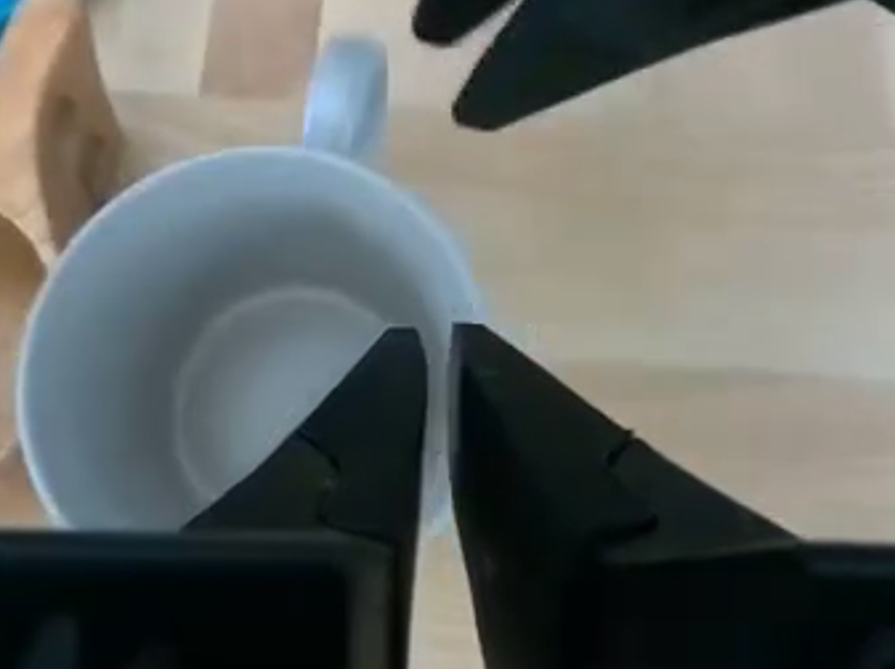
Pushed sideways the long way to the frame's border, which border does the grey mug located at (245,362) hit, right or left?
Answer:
right
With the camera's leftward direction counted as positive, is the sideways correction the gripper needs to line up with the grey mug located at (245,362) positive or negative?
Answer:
positive
